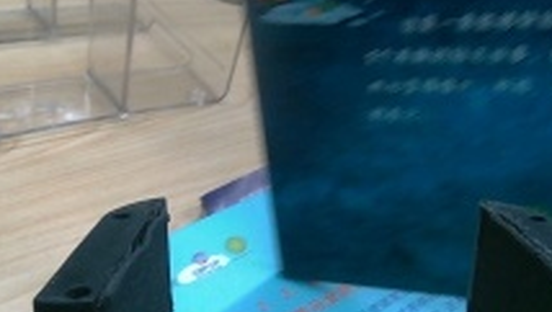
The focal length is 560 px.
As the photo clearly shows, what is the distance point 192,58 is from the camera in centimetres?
43.4

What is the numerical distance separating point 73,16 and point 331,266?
30.4 cm

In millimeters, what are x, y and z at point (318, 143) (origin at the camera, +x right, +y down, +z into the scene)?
(16, -4, 215)

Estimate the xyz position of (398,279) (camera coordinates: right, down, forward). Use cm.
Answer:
(5.2, 5.3, 23.4)

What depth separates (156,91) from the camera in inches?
15.19

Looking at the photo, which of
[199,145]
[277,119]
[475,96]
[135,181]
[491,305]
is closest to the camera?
[491,305]

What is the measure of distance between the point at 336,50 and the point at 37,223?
6.70 inches

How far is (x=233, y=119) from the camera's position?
386mm

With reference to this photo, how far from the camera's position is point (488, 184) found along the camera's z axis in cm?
20.4

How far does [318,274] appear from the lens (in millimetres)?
243

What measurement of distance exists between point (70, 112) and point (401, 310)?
227mm

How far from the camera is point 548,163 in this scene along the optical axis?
0.195 m

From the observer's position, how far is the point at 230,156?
0.354 m

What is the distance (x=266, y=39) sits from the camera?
20.2 cm

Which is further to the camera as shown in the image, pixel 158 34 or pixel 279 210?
pixel 158 34

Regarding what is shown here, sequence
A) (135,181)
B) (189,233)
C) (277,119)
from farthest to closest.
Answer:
(135,181)
(189,233)
(277,119)

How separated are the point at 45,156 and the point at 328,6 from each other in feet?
0.631

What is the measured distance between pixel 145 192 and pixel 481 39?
0.194 metres

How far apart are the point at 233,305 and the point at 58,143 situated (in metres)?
0.155

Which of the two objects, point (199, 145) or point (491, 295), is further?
point (199, 145)

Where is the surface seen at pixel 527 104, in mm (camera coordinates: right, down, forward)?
(83, -17, 188)

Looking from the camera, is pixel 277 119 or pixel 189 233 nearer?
pixel 277 119

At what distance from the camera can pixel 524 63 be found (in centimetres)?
18.3
